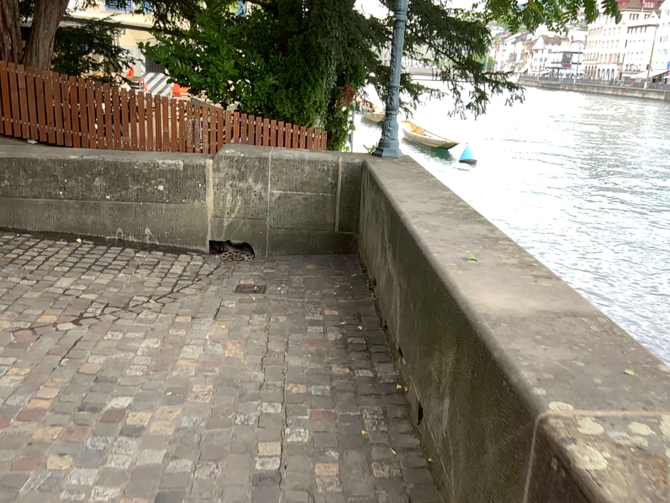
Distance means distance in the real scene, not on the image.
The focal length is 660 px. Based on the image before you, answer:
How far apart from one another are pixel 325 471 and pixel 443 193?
204cm

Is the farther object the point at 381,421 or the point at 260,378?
the point at 260,378

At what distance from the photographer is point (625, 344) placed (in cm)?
182

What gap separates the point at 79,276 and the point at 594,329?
11.2 ft

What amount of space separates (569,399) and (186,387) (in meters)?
1.86

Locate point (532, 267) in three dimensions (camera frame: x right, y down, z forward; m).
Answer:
(0.75, 0.06, 2.52)

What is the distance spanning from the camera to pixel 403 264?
320 centimetres

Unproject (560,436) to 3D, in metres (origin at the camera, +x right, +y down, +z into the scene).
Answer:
(0.46, 0.38, 1.34)

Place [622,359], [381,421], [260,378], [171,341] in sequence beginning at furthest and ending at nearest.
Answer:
[171,341] → [260,378] → [381,421] → [622,359]

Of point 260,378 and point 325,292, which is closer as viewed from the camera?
point 260,378

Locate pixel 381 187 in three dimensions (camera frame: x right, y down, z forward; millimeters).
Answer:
(292, -405, 4134)

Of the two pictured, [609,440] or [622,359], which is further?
[622,359]

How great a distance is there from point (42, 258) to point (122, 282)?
0.75 meters

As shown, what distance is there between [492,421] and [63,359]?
2.16 meters

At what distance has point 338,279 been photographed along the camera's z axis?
4733 mm

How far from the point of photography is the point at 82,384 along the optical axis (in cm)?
286

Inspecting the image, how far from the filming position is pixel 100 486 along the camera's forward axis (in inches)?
86.0

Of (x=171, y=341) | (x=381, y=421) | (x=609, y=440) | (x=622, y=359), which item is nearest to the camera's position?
(x=609, y=440)

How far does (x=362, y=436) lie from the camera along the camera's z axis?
8.54ft

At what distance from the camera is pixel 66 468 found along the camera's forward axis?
2.27 meters

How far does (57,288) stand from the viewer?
13.2 feet

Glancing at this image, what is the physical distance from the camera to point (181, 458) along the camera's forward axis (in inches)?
93.0

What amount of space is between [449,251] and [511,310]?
0.64 metres
